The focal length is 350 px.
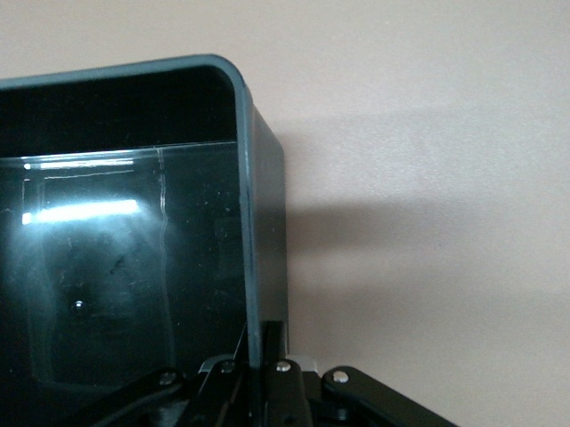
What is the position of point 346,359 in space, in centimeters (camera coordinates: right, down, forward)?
(4.0, 9.7, 22.9)

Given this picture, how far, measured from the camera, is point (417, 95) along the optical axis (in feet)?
0.676

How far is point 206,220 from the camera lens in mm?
234

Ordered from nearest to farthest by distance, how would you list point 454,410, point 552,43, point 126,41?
point 552,43 < point 454,410 < point 126,41

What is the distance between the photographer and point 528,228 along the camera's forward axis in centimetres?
19.8

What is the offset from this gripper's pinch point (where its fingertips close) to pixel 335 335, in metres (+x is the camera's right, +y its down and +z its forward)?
(0.043, 0.021, 0.065)

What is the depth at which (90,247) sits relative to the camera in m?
0.250

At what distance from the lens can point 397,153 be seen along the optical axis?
0.692 ft

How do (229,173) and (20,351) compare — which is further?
(20,351)

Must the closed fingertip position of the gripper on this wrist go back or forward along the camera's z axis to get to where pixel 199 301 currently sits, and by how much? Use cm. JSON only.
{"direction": "forward", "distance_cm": 7.3}

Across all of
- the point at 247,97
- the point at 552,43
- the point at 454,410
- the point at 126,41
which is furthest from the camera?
the point at 126,41

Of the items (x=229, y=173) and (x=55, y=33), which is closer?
(x=229, y=173)

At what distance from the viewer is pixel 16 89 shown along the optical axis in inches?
4.90

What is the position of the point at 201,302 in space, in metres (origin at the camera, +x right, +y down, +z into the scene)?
(-0.059, 0.061, 0.236)

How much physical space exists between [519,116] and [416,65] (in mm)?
65

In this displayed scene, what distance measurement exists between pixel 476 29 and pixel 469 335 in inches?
7.13

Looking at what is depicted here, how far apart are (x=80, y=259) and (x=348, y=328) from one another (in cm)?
19.9

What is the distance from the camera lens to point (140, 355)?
0.247 metres

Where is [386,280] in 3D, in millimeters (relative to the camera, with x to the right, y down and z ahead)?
(63, 42, 218)

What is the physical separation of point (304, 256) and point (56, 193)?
18.7 cm

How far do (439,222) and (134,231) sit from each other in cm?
20.3

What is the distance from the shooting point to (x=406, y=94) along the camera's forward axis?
207 millimetres

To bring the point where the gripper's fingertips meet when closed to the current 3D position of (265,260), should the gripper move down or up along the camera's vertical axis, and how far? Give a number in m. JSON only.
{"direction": "up", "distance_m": 0.041}

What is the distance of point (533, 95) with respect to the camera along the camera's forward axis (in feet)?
0.631

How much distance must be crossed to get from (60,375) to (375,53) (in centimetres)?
32.1

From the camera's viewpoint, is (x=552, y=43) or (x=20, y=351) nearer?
(x=552, y=43)

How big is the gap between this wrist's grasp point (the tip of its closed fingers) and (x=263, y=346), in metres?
0.035
